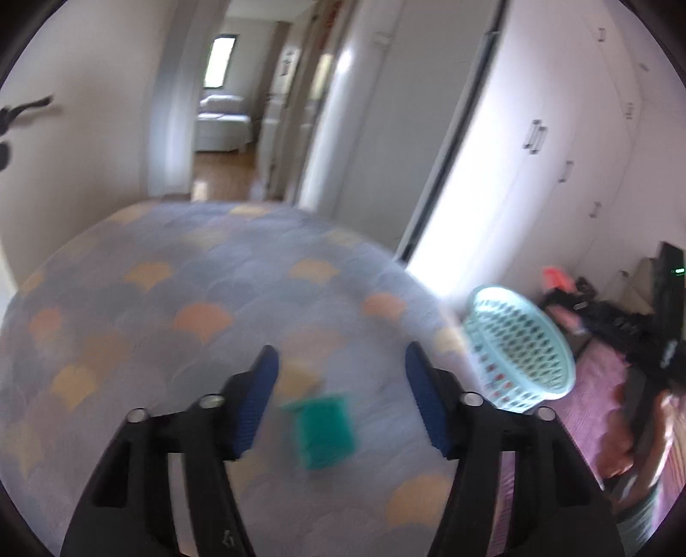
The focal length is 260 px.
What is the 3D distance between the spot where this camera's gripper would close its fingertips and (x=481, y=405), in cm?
7.5

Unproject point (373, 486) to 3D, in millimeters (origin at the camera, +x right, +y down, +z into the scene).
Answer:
(22, 145, 147)

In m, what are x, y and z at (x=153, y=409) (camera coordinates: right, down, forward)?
(-0.138, 0.092, 0.139)

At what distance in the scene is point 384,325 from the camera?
10.73 inches

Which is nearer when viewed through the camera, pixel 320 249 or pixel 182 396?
pixel 182 396

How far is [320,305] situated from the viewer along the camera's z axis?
270 mm

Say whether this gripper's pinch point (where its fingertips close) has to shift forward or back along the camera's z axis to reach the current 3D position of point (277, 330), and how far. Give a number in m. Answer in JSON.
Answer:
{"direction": "forward", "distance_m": 0.100}

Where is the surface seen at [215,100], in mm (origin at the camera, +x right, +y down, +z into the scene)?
(-2043, -2954, 3111)

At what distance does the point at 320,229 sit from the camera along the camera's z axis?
0.382 m

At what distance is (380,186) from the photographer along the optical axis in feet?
2.985

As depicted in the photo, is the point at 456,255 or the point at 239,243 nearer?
the point at 239,243

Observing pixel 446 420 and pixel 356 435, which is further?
pixel 356 435

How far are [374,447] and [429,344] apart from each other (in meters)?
0.134

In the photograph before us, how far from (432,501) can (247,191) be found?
2584mm

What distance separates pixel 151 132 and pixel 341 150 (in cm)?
170.8

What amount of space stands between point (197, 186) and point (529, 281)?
2.841m

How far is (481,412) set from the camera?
2.61 inches

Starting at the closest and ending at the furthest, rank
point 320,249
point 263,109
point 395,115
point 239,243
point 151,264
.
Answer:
1. point 151,264
2. point 239,243
3. point 320,249
4. point 395,115
5. point 263,109

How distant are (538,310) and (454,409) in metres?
0.545

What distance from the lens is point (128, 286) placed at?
0.205 meters

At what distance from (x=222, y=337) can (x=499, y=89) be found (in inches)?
32.44

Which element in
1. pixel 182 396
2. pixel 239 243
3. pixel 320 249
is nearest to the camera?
pixel 182 396

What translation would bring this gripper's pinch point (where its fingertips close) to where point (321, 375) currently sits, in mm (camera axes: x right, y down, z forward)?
(-17, 42, 79)

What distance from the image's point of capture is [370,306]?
0.290 meters

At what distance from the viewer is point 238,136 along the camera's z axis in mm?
2998

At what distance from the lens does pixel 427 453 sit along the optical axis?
0.571 ft

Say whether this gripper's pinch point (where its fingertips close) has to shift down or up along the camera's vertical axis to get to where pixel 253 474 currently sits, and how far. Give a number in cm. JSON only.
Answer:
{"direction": "down", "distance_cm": 9.2}
